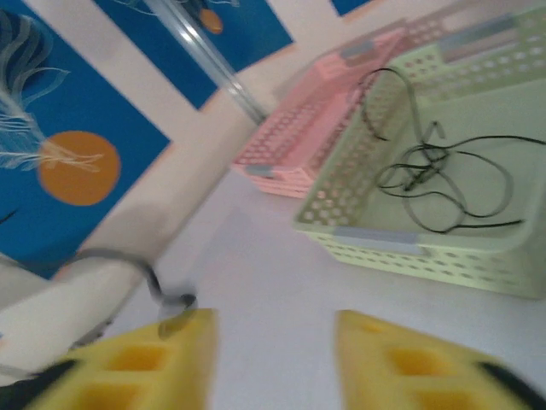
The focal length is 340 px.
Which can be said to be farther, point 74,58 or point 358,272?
point 74,58

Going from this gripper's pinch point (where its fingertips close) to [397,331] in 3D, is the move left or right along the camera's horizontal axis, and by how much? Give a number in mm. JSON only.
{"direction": "right", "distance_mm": 28}

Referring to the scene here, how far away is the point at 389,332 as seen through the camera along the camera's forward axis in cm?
7.6

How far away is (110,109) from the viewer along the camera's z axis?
2.465 ft

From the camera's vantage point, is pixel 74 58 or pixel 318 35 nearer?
pixel 318 35

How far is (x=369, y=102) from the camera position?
423 millimetres

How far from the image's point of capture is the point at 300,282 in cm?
40.6

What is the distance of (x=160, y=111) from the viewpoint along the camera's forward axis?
2.684ft

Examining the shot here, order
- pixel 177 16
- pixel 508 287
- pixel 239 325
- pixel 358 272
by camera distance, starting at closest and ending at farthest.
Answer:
1. pixel 508 287
2. pixel 358 272
3. pixel 239 325
4. pixel 177 16

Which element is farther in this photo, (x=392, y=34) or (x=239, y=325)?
(x=392, y=34)

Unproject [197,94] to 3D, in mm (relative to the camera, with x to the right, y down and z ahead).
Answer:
(-193, -289, 874)

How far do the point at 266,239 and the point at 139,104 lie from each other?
0.502m

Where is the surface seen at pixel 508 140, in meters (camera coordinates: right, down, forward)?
(0.243, -0.066, 0.341)

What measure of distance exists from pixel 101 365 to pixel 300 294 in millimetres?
344

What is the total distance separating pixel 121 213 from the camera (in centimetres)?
77.6

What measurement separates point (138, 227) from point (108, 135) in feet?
0.728

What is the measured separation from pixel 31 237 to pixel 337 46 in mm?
720

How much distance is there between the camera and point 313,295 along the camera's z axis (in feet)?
1.241

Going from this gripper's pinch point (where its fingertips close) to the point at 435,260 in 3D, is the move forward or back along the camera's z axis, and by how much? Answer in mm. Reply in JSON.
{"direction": "forward", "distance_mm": 164}

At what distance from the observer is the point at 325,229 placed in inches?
12.11

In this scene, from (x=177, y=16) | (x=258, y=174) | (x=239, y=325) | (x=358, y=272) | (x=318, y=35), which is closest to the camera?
(x=358, y=272)

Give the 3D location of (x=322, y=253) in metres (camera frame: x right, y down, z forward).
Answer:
(0.064, 0.059, 0.414)

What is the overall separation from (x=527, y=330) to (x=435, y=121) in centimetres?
28.4

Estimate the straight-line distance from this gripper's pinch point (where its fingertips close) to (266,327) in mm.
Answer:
318

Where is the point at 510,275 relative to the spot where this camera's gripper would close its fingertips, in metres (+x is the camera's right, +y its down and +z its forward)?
(0.160, 0.014, 0.130)

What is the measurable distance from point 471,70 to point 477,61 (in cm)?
1.2

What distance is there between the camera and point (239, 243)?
1.832 feet
